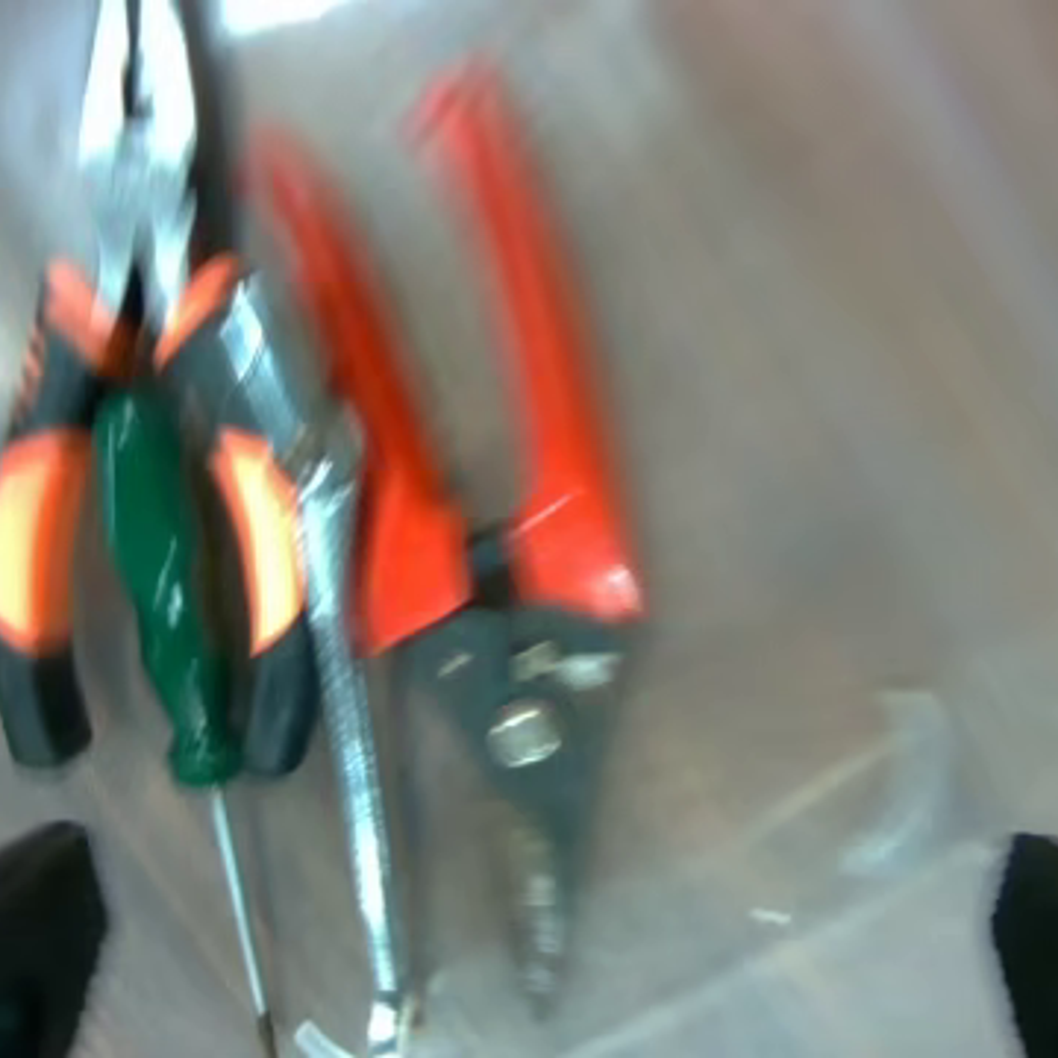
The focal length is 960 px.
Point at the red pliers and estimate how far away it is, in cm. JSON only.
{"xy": [501, 606], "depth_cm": 17.6}
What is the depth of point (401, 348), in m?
0.185
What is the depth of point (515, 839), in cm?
19.8
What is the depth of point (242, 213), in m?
0.183
